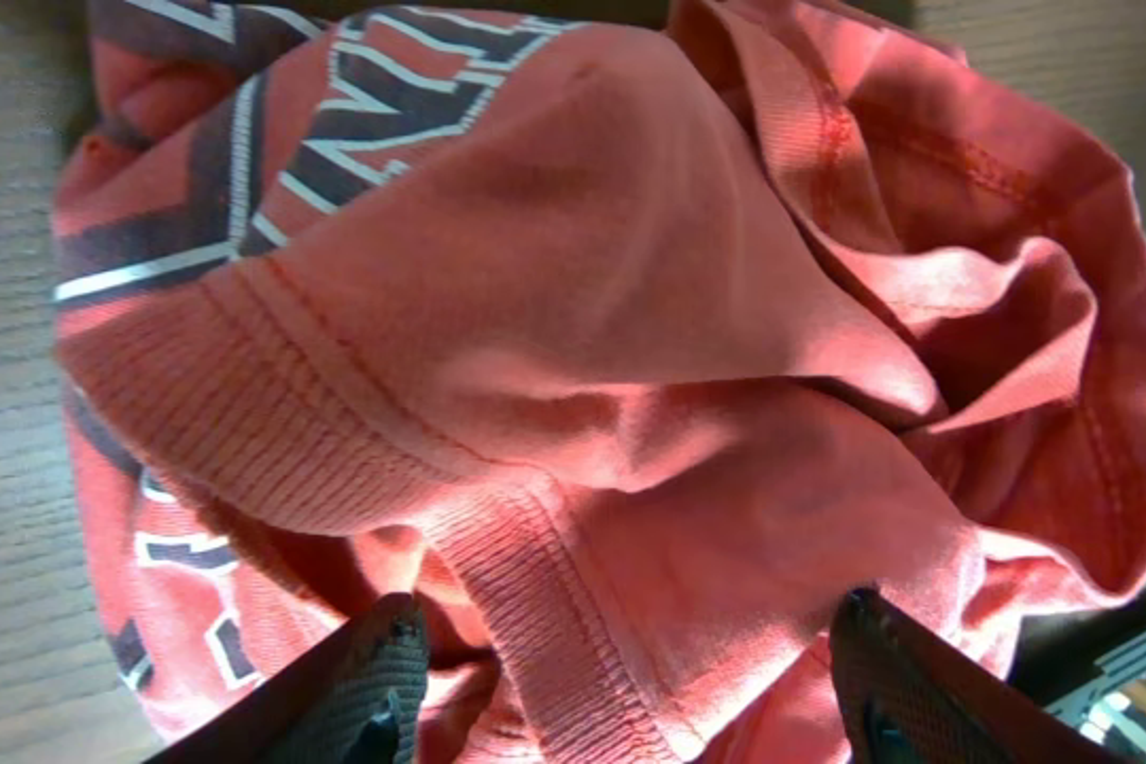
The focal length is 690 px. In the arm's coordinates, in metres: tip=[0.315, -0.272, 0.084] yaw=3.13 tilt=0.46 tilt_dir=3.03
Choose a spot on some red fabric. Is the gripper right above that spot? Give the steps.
Red fabric: pixel (614, 332)
Going straight down, the gripper lands at: (623, 626)
Gap right in the picture ≈ 0.001 m
Gap up in the picture ≈ 0.043 m
Picture right, in the arm's axes = (cos(yaw), sin(yaw)) = (cos(3.13), sin(3.13)) = (-1.000, 0.012)
Picture up, in the arm's axes = (-sin(yaw), cos(yaw)) = (-0.012, -1.000)
Move = gap right · picture right + gap up · picture up = 0.001 · (-1.000, 0.012) + 0.043 · (-0.012, -1.000) = (-0.002, -0.043) m
Target = tip + move = (0.315, -0.272) + (-0.002, -0.043) = (0.313, -0.315) m
Distance to move = √((-0.002)² + (-0.043)²) = 0.043 m
Lined up (within 0.02 m)? 0.043 ≥ 0.02, so no
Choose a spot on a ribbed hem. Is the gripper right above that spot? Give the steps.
Ribbed hem: pixel (209, 391)
Going straight down, the gripper lands at: (623, 626)
Gap right in the picture ≈ -0.040 m
Gap up in the picture ≈ 0.044 m
Picture right, in the arm's axes = (cos(yaw), sin(yaw)) = (cos(3.13), sin(3.13)) = (-1.000, 0.012)
Picture up, in the arm's axes = (-sin(yaw), cos(yaw)) = (-0.012, -1.000)
Move = gap right · picture right + gap up · picture up = -0.040 · (-1.000, 0.012) + 0.044 · (-0.012, -1.000) = (0.039, -0.044) m
Target = tip + move = (0.315, -0.272) + (0.039, -0.044) = (0.354, -0.316) m
Distance to move = √(0.039² + (-0.044)²) = 0.059 m
Lined up (within 0.02 m)? 0.059 ≥ 0.02, so no
